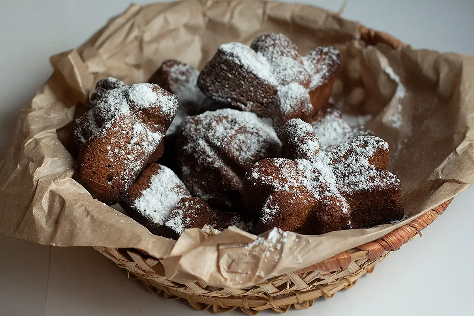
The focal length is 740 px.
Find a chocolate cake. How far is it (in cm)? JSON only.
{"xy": [324, 184], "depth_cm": 38.0}
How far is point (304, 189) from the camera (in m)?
0.376
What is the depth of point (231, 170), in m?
0.415
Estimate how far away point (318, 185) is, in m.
0.381
